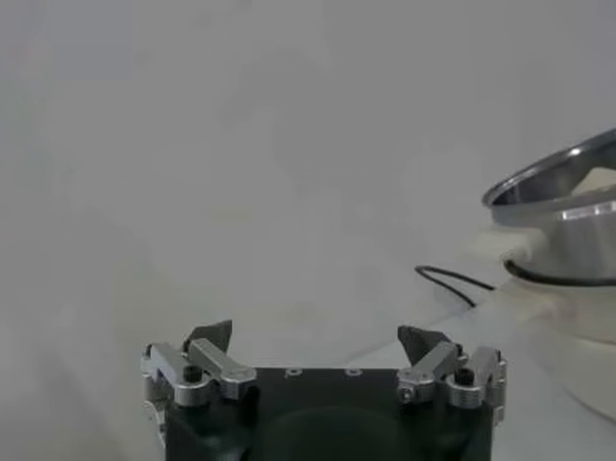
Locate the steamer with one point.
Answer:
[606,188]

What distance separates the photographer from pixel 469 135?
698mm

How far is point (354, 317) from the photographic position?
0.697 m

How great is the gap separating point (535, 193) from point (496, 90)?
290mm

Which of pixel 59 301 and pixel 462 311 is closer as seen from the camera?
pixel 59 301

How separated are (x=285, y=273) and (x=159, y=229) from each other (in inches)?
8.37

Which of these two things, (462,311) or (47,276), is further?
(462,311)

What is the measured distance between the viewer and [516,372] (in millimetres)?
500

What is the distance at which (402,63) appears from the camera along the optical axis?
0.676 meters

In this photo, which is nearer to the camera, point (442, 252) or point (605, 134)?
point (605, 134)

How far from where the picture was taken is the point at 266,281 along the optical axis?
0.676m

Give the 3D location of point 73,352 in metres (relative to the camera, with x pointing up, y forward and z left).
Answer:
(-0.196, 0.642, 0.377)

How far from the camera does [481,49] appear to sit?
0.689 m

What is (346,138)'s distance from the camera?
675mm

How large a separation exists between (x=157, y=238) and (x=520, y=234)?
0.512 m

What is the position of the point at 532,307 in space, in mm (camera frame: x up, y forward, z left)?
(-66, 360, -192)

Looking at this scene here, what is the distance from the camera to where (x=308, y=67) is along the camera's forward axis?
65.9cm

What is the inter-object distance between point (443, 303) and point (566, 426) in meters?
0.333
